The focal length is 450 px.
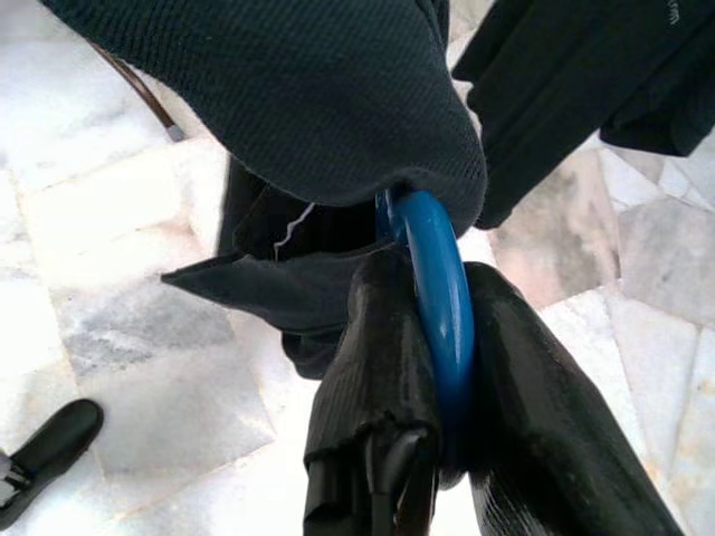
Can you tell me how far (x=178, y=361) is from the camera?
0.72m

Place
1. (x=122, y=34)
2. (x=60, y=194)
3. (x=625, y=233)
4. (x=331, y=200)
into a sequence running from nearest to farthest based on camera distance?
(x=122, y=34) < (x=331, y=200) < (x=60, y=194) < (x=625, y=233)

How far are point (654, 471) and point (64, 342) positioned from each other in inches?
41.62

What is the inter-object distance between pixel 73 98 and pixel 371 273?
993 mm

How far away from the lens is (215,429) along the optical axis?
0.70 metres

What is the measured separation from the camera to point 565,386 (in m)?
0.06

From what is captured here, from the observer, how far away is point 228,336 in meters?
0.75

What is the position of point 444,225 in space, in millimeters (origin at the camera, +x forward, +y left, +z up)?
(79, -15, 7)

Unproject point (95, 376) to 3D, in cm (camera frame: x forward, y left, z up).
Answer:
(68.7, 40.5, -17.4)

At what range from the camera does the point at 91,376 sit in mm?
686

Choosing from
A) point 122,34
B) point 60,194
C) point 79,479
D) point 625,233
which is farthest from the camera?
point 625,233

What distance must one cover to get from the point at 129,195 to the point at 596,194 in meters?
0.97

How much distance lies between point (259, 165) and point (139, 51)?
0.03 m

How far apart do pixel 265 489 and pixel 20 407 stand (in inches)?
14.83

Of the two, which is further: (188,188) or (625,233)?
(625,233)

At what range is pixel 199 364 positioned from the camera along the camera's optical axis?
0.72 m

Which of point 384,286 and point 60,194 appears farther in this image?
point 60,194

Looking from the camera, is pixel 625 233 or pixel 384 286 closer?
pixel 384 286

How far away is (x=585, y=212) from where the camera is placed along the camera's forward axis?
0.99 meters

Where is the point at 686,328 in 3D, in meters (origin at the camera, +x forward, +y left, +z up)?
(0.948, -0.690, -0.138)

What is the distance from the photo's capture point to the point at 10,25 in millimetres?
874

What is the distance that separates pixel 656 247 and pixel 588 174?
21.8 cm

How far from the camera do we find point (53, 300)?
2.361 feet
